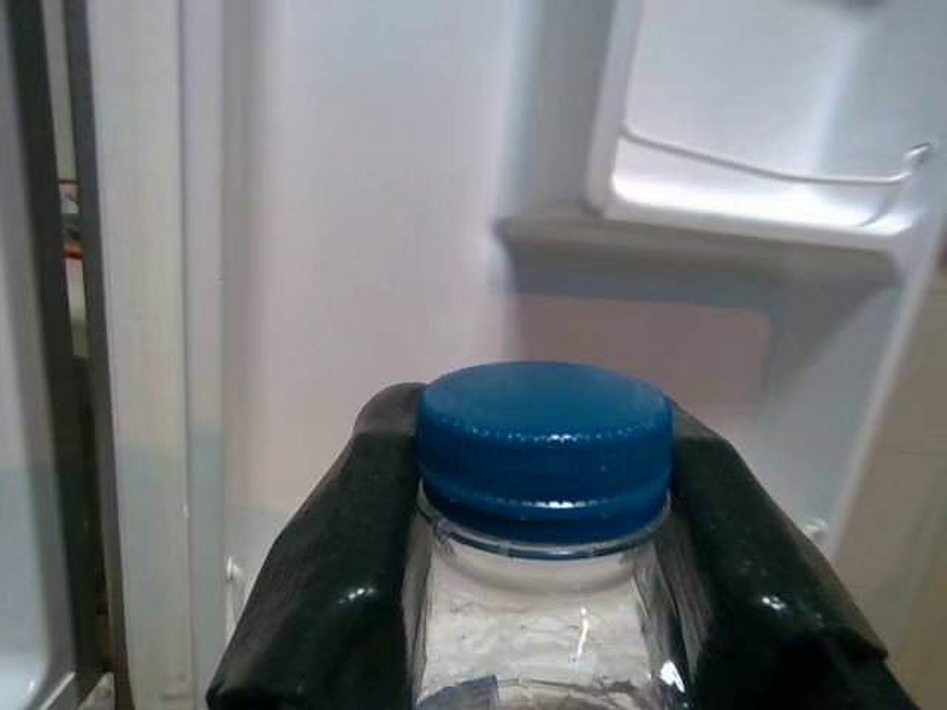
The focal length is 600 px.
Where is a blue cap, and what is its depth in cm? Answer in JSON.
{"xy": [540, 451], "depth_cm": 6.1}
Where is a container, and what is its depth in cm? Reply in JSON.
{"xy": [534, 577], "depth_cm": 6.6}
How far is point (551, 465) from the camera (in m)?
0.061
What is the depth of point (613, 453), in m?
0.062
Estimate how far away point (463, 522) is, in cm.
6.6
